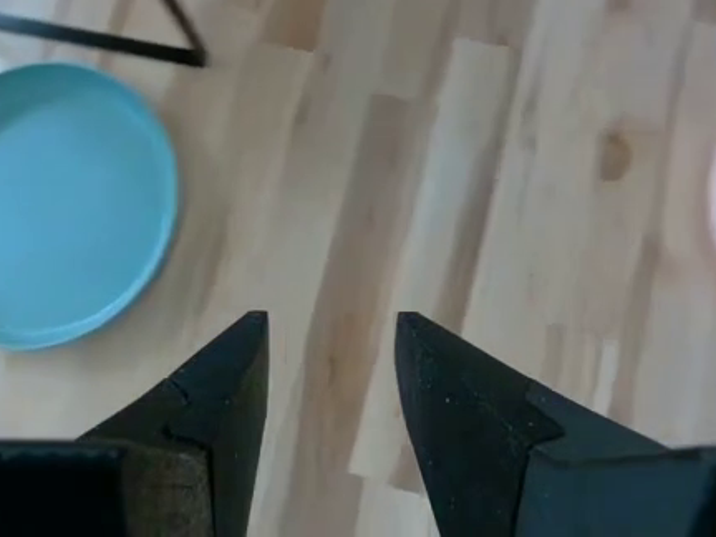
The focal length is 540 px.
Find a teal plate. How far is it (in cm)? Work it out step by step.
Position in the image: (40, 203)
Endpoints: (38, 63), (38, 347)
Size in the image = 347 - 63 = 284 px
Physical size ~ 18.7 cm
Depth = focal length * physical size / size in the image = 540 * 18.7 / 284 = 35.6 cm
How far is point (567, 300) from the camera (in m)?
0.313
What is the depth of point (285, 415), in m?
0.319
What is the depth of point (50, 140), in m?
0.363
